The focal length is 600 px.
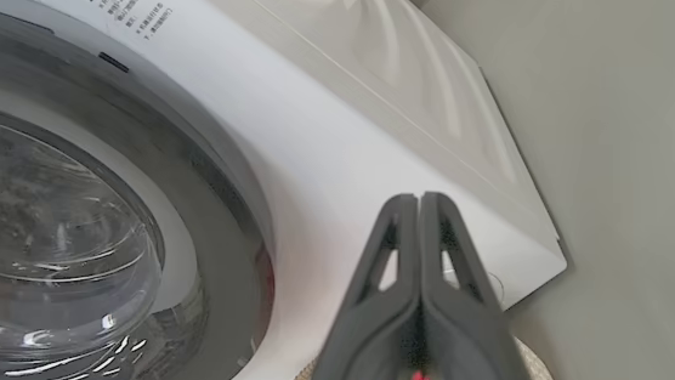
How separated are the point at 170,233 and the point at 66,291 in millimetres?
195

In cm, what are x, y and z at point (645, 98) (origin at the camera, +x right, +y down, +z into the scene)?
(32.5, -9.4, 59.8)

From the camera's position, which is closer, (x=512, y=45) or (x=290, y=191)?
(x=290, y=191)

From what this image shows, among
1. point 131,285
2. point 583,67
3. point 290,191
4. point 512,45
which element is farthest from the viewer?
point 512,45

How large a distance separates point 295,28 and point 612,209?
0.356 m

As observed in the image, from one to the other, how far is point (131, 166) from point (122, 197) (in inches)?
1.88

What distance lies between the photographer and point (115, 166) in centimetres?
43.0

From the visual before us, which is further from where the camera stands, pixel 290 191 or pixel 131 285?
pixel 131 285

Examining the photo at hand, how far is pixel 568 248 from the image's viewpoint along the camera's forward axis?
59.8 cm

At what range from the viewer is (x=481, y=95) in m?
0.741

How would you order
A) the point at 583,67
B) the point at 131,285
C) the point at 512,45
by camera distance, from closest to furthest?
the point at 131,285
the point at 583,67
the point at 512,45

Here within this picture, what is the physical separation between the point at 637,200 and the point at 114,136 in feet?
1.508

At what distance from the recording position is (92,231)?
0.557 metres

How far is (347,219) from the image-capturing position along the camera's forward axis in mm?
511

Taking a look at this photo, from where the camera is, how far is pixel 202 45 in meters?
0.400

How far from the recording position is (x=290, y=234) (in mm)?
521

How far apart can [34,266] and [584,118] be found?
586 mm

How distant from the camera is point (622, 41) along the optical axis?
26.09 inches

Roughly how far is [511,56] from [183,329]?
558mm

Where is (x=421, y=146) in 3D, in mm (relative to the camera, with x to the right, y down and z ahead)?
(69, -36, 488)

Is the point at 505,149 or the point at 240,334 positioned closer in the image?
the point at 240,334

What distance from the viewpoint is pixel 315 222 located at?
512 millimetres

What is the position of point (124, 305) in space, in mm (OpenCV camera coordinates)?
(-197, 105, 591)
